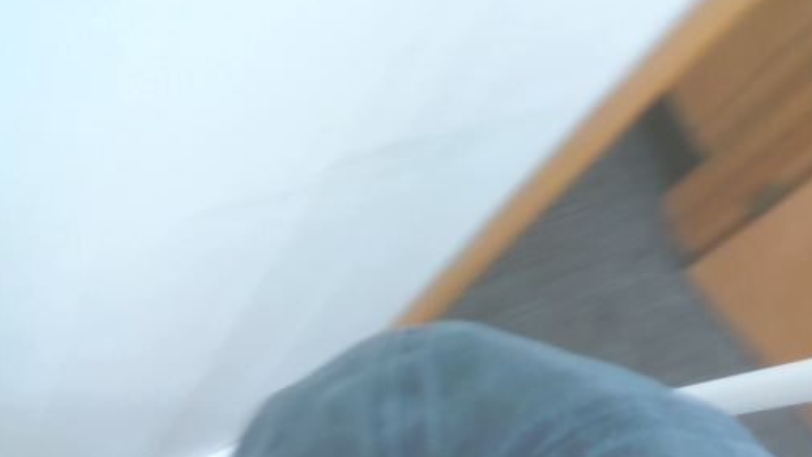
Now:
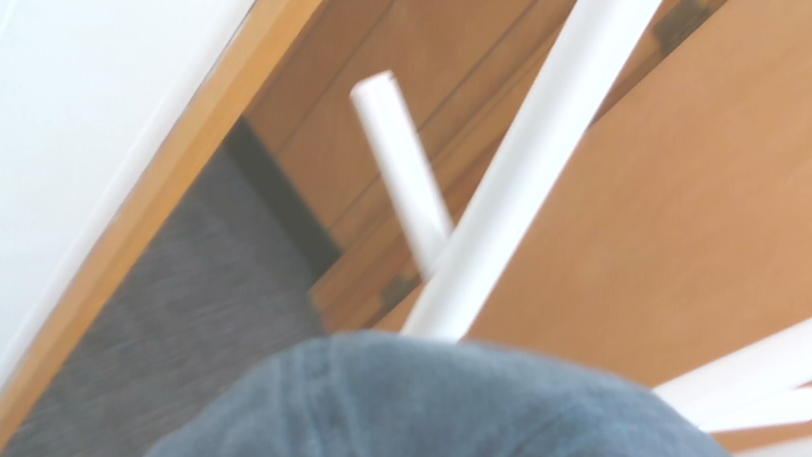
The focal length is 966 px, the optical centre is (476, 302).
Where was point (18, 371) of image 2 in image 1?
[485, 240]
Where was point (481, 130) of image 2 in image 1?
out of view
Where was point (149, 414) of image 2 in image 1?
[517, 309]
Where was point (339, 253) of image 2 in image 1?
[702, 157]
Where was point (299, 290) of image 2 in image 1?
[653, 196]
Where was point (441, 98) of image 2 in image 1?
out of view
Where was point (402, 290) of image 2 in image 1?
[769, 197]
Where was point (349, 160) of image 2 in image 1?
[724, 57]
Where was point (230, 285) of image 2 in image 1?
[588, 187]
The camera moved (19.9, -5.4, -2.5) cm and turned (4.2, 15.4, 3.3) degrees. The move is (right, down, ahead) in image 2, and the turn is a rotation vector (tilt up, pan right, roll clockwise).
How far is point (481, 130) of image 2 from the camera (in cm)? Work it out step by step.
In image 1: out of view, so can't triangulate
Depth by eye: about 180.6 cm
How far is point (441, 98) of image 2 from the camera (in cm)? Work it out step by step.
In image 1: out of view, so can't triangulate
Depth by eye: about 184.1 cm
